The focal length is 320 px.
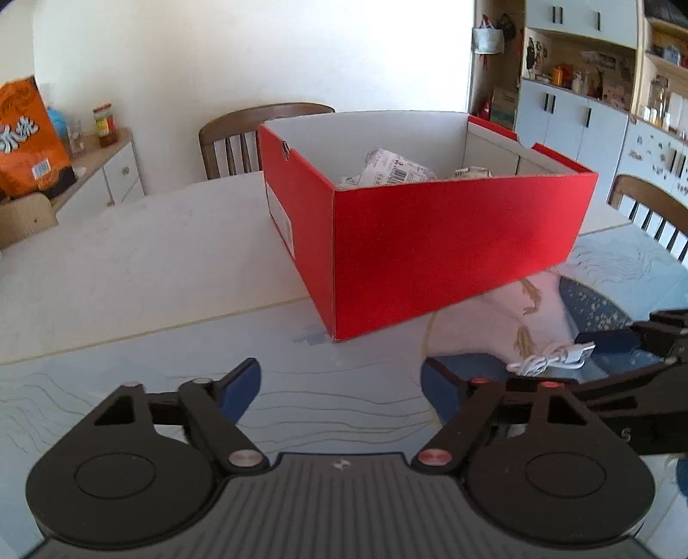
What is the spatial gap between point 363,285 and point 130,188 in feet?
3.103

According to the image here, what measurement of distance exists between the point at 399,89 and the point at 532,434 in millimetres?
1249

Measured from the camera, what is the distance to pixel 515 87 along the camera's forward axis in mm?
2073

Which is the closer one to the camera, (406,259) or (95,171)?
(406,259)

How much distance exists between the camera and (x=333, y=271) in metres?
0.175

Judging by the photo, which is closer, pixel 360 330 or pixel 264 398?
pixel 264 398

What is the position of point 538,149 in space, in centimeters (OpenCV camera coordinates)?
(21.9, -15.2, 28.4)

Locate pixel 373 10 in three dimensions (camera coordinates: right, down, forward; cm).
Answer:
(11.5, -95.5, 80.2)

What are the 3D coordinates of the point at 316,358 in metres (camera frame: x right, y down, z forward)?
(-0.016, 0.047, 0.207)

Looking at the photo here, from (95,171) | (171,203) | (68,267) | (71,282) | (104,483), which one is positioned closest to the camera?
(104,483)

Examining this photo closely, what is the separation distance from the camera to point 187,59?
29.27 inches

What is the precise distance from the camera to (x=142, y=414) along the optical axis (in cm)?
7.0

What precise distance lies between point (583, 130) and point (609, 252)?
2.027m

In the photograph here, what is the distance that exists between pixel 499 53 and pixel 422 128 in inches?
115.94

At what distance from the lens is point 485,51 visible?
2.112 m

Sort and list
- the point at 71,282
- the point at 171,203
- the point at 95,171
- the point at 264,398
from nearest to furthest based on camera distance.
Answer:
the point at 264,398, the point at 71,282, the point at 171,203, the point at 95,171

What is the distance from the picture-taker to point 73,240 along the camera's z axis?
13.44 inches

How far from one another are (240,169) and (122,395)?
1.021 meters

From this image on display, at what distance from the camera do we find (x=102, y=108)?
66.6 cm

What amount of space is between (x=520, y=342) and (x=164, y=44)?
115.2cm

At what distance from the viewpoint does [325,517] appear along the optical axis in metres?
0.044

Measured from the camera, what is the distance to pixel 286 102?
95.4 centimetres

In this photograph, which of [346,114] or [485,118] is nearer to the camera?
[346,114]
